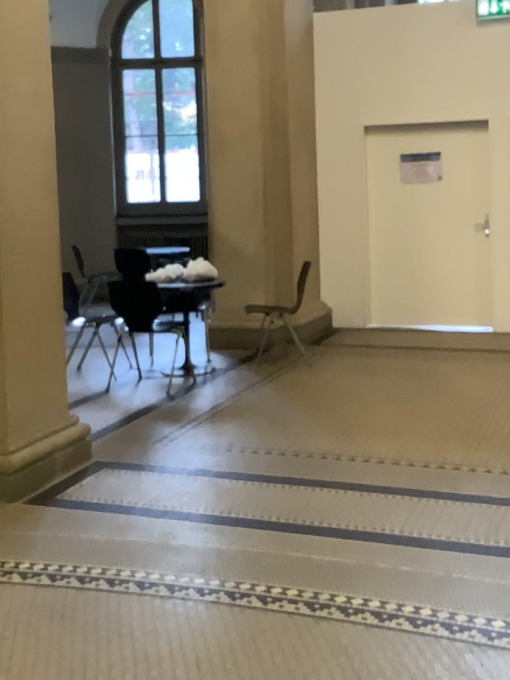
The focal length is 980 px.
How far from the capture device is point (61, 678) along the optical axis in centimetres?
314

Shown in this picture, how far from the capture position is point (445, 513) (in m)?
4.45

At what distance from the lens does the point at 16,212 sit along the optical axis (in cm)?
487

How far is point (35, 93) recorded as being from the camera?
16.0 ft

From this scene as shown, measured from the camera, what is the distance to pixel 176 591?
12.3ft

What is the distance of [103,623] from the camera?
3498mm

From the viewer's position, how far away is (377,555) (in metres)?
4.03

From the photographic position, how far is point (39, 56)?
4855 millimetres
